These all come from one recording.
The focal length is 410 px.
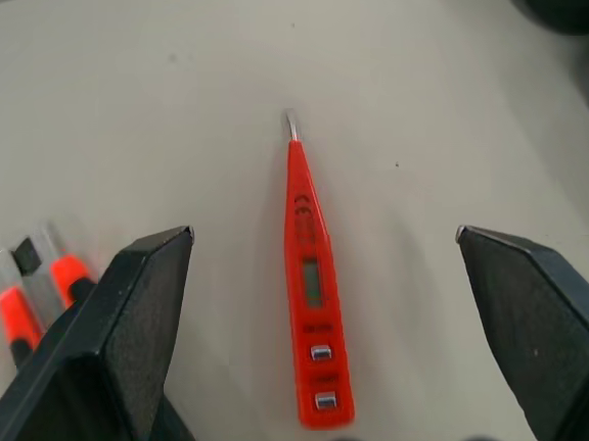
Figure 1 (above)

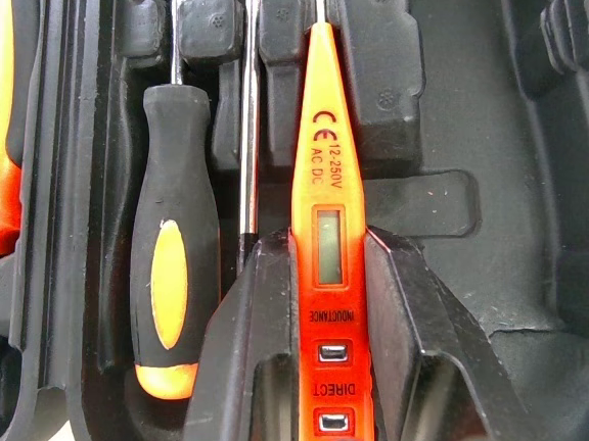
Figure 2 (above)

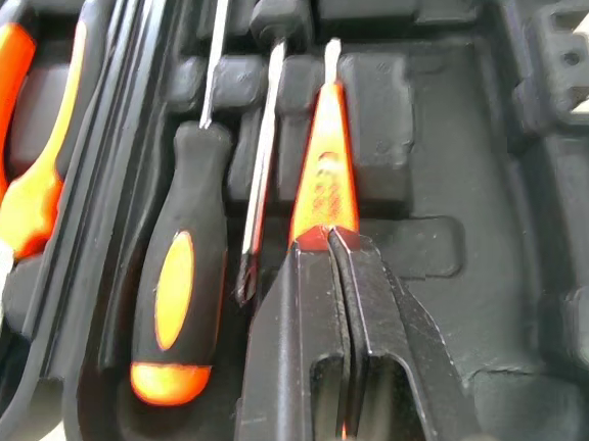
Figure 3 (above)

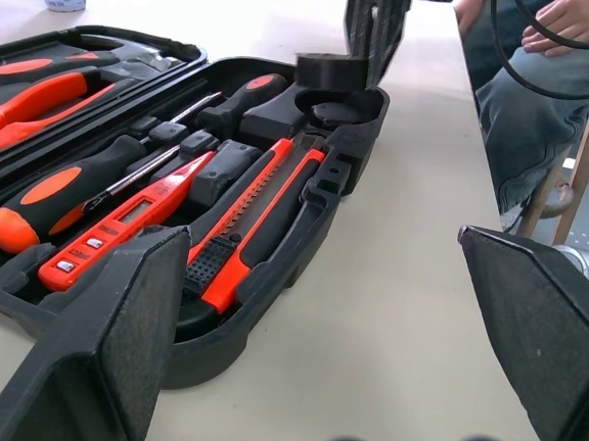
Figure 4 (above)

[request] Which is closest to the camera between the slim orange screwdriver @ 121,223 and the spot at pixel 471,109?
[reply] The slim orange screwdriver @ 121,223 is closer to the camera.
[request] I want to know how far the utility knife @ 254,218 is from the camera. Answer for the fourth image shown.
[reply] Approximately 17.5 centimeters.
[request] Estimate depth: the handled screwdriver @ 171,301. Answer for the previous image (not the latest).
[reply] Looks like 10.4 centimeters.
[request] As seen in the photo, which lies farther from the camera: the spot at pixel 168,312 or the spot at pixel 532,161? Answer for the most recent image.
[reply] My answer is the spot at pixel 532,161.
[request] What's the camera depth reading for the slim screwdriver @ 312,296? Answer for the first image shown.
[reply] 12.4 centimeters, roughly.
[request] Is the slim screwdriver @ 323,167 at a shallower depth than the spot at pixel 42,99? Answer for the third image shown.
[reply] Yes
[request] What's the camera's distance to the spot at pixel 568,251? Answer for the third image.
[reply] 10.0 centimeters or so.
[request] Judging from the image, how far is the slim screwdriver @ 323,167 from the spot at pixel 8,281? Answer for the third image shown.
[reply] Straight line: 9.6 centimeters.
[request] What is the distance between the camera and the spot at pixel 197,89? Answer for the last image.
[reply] Roughly 27.3 centimeters from the viewpoint.
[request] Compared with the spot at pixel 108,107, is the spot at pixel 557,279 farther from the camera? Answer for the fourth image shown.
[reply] No
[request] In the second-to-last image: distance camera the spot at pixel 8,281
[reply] Its depth is about 11.5 centimeters.
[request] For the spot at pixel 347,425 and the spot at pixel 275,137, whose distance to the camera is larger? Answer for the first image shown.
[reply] I think the spot at pixel 275,137.
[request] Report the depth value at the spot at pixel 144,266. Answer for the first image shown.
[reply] Around 7.2 centimeters.
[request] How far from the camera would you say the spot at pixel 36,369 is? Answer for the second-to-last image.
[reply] It's roughly 10.3 centimeters from the lens.
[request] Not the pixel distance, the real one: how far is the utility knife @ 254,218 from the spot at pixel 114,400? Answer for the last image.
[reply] ~11.8 centimeters
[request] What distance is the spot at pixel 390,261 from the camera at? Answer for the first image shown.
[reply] 13.3 centimeters or so.
